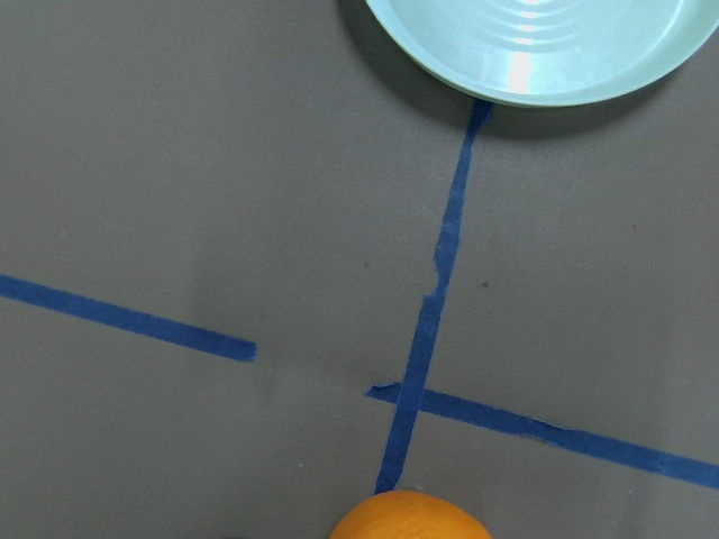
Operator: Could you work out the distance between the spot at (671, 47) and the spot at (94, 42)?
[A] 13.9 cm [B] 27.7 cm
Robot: B
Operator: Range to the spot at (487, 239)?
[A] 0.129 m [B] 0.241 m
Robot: B
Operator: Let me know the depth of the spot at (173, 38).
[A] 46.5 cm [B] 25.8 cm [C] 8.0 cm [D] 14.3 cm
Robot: B
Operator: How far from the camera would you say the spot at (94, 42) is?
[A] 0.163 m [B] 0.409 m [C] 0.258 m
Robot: C
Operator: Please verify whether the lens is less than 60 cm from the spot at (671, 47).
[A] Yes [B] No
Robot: A
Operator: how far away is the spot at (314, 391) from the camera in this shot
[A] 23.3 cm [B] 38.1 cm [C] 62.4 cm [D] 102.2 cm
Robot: A
